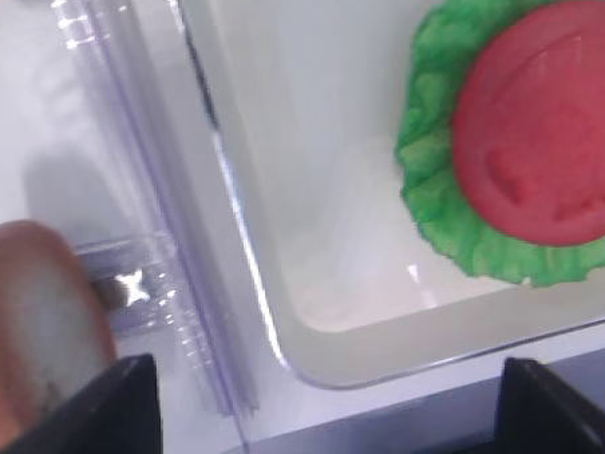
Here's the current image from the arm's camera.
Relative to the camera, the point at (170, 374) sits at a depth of 255 millimeters.
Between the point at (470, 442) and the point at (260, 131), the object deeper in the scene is the point at (470, 442).
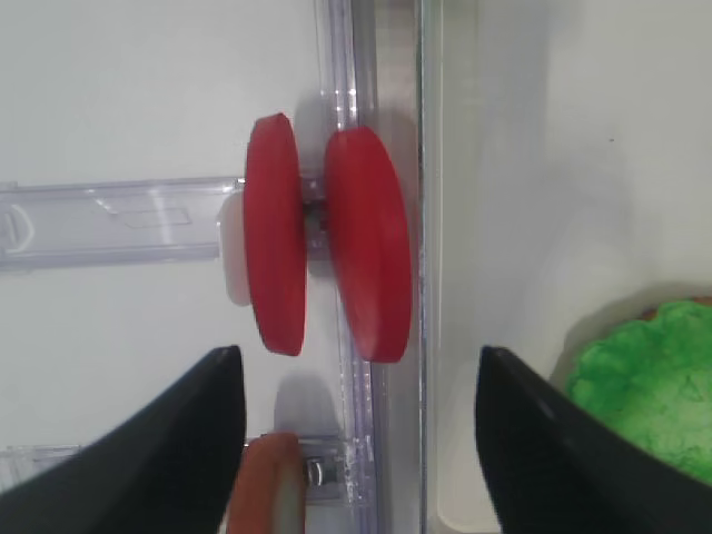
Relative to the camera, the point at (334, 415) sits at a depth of 259 millimeters.
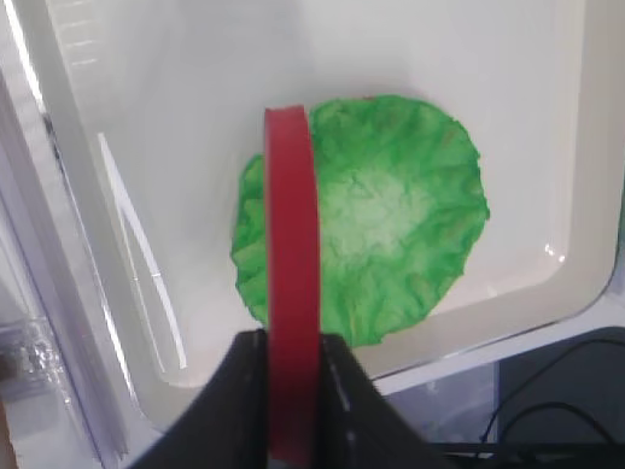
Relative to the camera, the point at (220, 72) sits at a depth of 237 millimeters.
